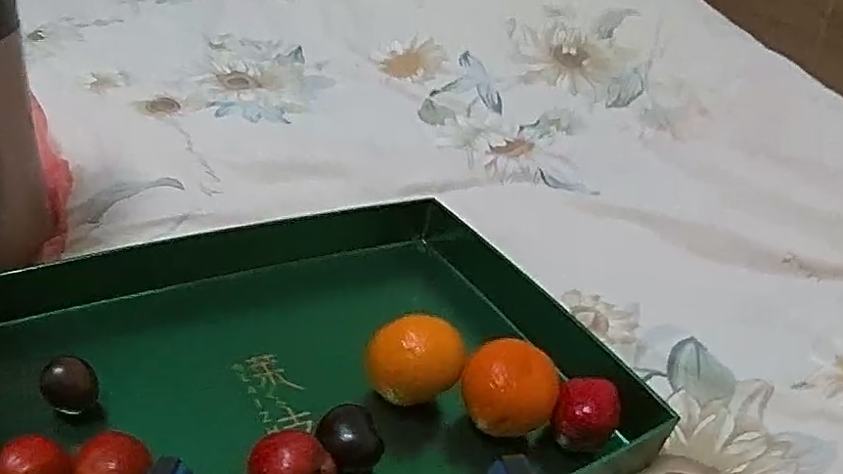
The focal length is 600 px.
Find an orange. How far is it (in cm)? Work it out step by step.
Location: (414, 358)
Edge pixels: (369, 381), (459, 336)
Span in pixels = sqrt((459 - 369)**2 + (381 - 336)**2) = 101 px
Physical span ~ 4.4 cm
Depth = focal length * physical span / span in pixels = 600 * 4.4 / 101 = 26.1 cm
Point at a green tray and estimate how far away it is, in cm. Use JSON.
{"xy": [223, 336], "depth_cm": 30.8}
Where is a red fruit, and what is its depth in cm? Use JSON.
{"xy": [288, 464], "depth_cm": 21.2}
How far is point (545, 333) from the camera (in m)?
0.32
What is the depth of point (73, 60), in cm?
64.2
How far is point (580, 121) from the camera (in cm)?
54.7
